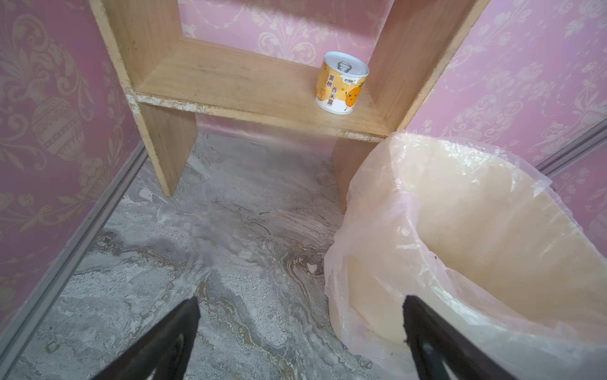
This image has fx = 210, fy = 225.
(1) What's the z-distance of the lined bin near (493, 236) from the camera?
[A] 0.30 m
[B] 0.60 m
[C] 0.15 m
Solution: A
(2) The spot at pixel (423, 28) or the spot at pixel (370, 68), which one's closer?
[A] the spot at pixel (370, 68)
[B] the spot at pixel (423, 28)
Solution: B
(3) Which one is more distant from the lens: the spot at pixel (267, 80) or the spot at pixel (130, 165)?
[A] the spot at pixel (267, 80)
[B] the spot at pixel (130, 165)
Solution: B
